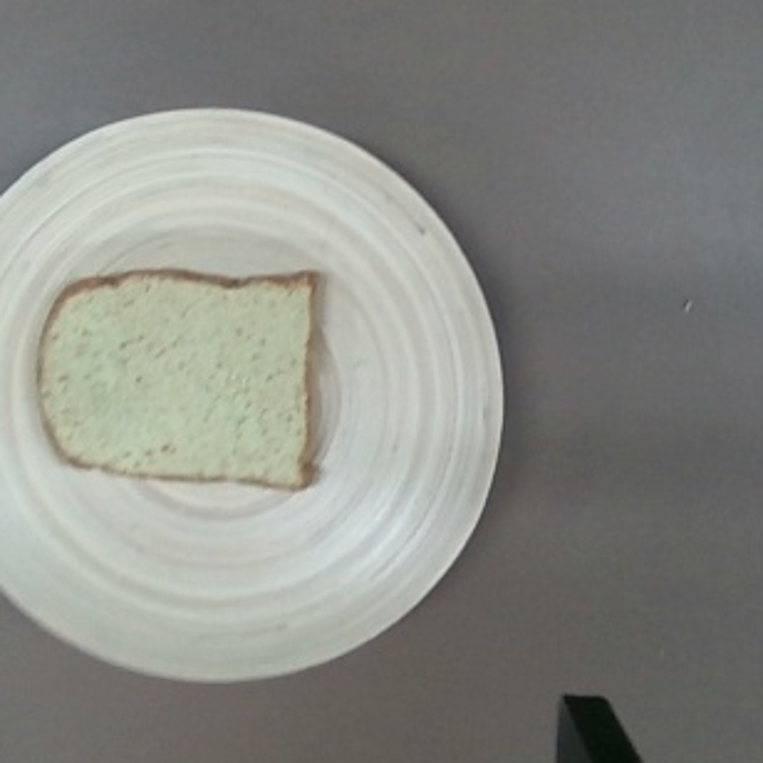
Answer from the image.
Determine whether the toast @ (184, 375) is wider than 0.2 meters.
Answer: no
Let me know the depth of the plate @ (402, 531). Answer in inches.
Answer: 20.9 inches
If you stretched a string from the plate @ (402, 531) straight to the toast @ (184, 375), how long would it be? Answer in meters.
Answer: 0.147 meters
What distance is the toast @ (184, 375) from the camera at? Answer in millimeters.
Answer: 505 millimeters
